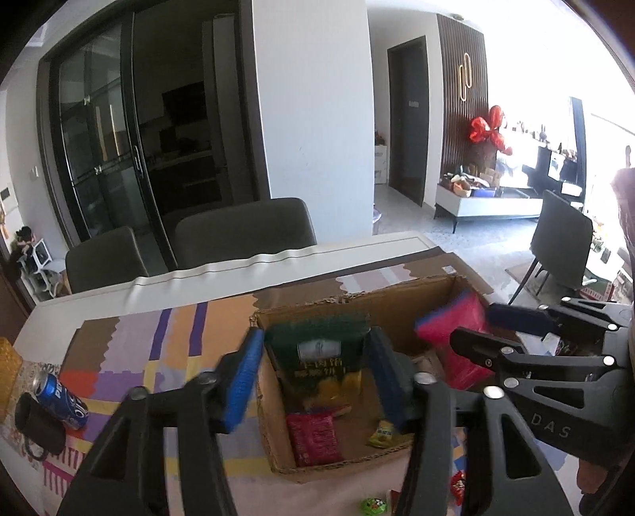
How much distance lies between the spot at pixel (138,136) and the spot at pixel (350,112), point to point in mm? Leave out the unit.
1188
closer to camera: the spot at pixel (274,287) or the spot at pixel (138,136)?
spot at pixel (274,287)
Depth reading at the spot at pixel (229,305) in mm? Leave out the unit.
452
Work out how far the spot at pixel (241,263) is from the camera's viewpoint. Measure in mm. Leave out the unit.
565
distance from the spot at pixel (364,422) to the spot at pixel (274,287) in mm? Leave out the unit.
316
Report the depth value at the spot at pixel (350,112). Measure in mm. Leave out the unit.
1065
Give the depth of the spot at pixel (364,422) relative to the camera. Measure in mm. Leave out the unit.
250
